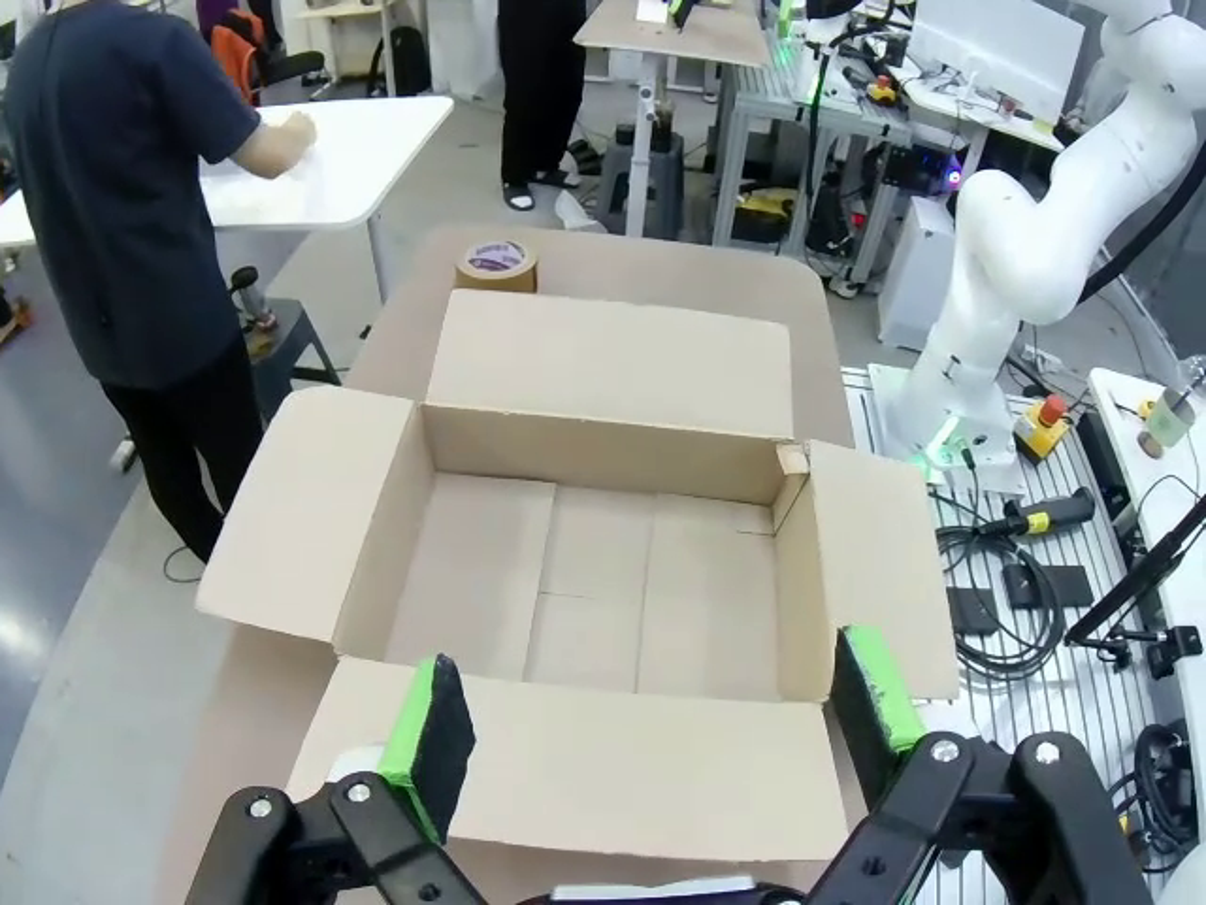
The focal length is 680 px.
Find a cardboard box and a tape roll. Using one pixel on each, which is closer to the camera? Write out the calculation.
Cardboard box: pixel (568, 526), depth ≈ 65.1 cm
Tape roll: pixel (492, 264), depth ≈ 85.7 cm
Depths: 65.1 < 85.7
Closer to the camera: cardboard box
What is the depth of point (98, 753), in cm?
119.7
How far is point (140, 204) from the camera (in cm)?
74.2
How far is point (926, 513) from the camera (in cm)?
56.3
